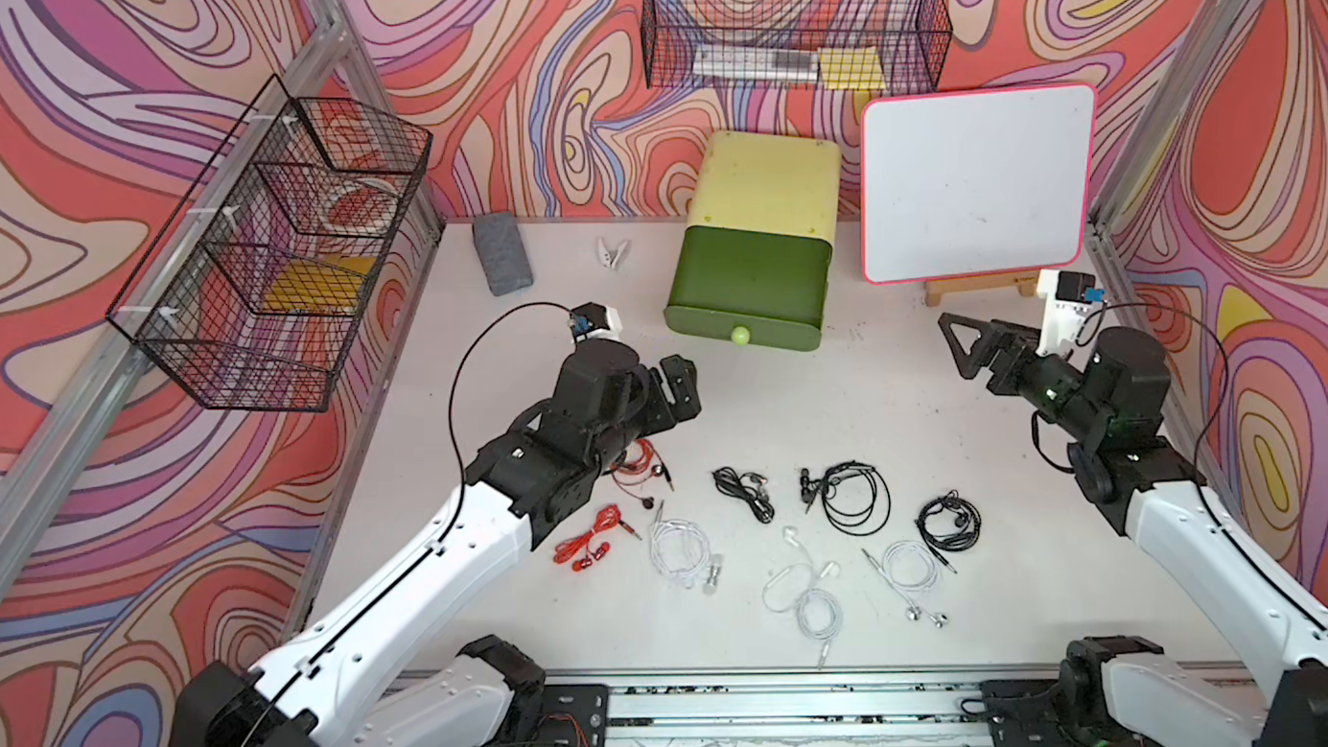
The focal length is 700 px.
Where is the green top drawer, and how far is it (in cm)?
(754, 286), 94.0 cm
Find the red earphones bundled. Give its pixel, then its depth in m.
(609, 516), 0.884 m
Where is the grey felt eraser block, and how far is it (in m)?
(498, 237), 1.166 m
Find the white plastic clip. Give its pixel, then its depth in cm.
(606, 259), 114.2 cm
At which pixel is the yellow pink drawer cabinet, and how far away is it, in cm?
(753, 180), 97.3 cm
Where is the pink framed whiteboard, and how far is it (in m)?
(968, 182), 1.027 m
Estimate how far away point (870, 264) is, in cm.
106.5
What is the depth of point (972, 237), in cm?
107.2
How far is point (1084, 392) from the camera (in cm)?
65.9
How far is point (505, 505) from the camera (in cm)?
52.4
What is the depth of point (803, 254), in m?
0.92
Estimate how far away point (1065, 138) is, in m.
1.02
